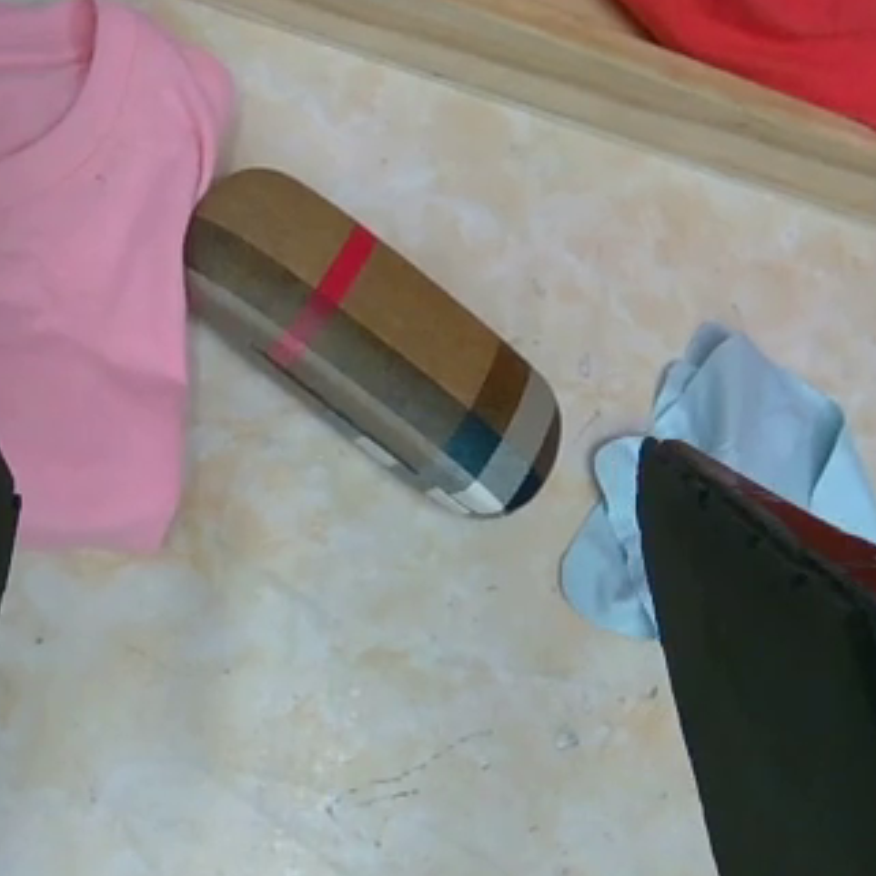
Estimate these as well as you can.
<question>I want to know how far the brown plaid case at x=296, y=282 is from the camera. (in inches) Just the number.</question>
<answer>14.2</answer>
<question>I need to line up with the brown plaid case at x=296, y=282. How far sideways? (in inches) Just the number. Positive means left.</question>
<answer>0.4</answer>
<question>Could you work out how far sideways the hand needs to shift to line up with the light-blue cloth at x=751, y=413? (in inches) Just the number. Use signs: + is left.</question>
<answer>-7.2</answer>
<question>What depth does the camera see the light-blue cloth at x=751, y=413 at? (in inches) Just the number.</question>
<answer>17.9</answer>
